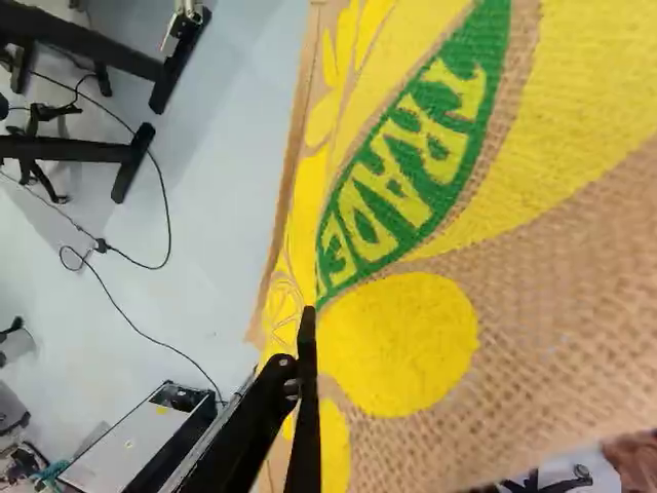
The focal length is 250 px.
The camera is separated from pixel x=66, y=215 by 167 cm.
The camera is separated from pixel x=143, y=121 by 134 cm.
The camera is separated from pixel x=168, y=222 by 148 cm.
